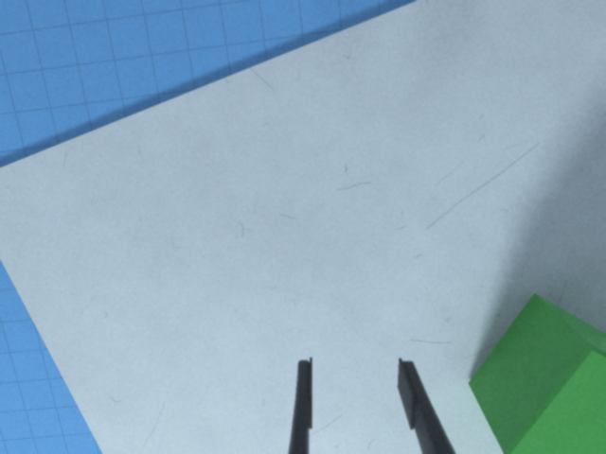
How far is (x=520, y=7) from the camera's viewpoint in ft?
0.536

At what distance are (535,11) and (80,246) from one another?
17.5 centimetres

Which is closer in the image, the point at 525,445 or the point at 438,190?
the point at 525,445

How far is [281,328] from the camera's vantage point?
0.634ft

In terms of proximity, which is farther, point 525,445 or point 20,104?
point 20,104

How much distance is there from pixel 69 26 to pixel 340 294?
0.132 metres

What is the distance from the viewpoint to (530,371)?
0.164m

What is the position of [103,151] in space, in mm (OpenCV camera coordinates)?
(-70, -26, 180)

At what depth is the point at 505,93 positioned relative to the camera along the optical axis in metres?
0.170

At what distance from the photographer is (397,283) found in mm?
187

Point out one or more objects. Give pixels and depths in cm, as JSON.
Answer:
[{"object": "cube", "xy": [545, 384], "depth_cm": 15.4}]

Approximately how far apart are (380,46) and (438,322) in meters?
0.100

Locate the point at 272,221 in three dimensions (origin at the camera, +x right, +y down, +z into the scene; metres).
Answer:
(-0.011, -0.002, 0.184)

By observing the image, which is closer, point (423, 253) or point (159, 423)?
point (423, 253)

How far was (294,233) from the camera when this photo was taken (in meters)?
0.184

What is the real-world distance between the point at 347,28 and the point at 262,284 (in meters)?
0.093

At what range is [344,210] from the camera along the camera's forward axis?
7.15 inches

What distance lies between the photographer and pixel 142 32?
0.566 feet
